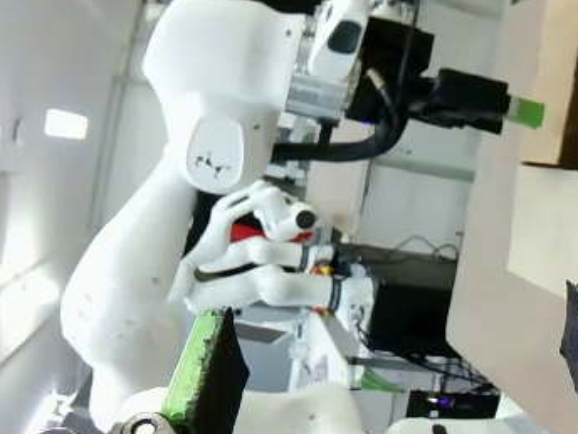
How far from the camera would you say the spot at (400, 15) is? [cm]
Somewhere near 52 cm.
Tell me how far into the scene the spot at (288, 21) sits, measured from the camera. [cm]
About 49 cm from the camera.
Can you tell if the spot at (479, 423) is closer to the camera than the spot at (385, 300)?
Yes
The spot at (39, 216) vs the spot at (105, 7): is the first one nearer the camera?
Yes
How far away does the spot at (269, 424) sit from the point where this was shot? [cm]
About 87 cm.
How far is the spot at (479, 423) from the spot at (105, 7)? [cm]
Best guess: 495 cm.
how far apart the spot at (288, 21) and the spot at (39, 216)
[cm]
About 410 cm apart.
